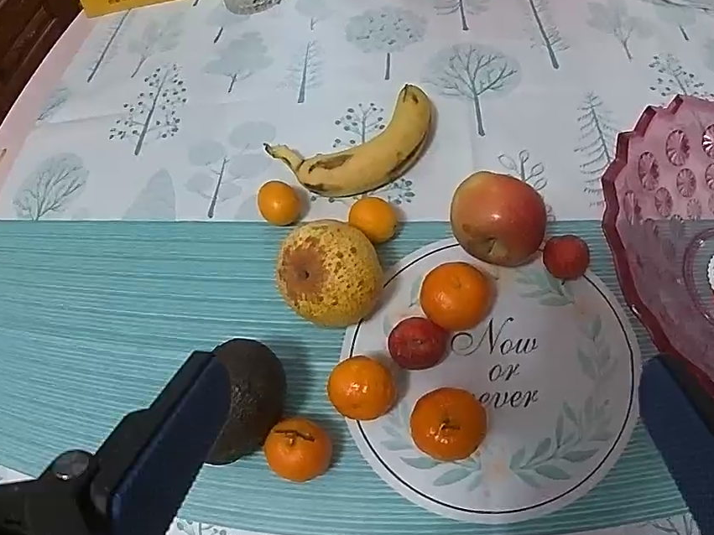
A tight bounding box around the dark avocado at [252, 367] must grow to also include the red apple at [499, 216]. Which side edge has to be pushed outward, the right or left one?
A. left
B. right
B.
If the dark avocado at [252, 367] is tapped gently on its left side as the camera sees it, so it shifts a bit, are the red apple at [499, 216] and the dark avocado at [252, 367] further apart or closer together afterwards?
A. closer together
B. further apart
A.
